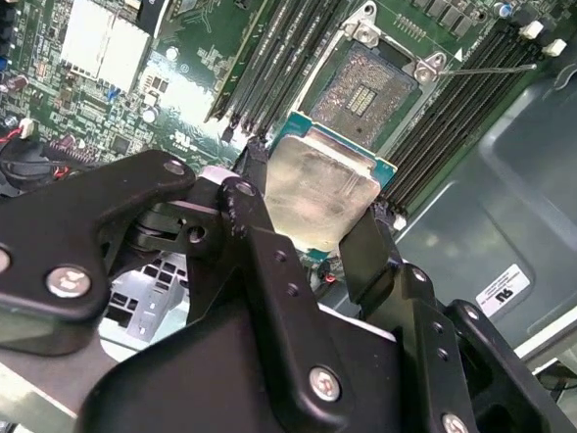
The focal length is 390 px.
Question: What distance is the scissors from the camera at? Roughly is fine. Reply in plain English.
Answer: No scissors in view, so I can't say.

Question: Locate the cpu with one point.
Answer: (319,185)

Question: Report the depth value at the thin metal lever seen at (486,70). Roughly is fine. Reply in plain English.
Answer: The depth is 10 inches.

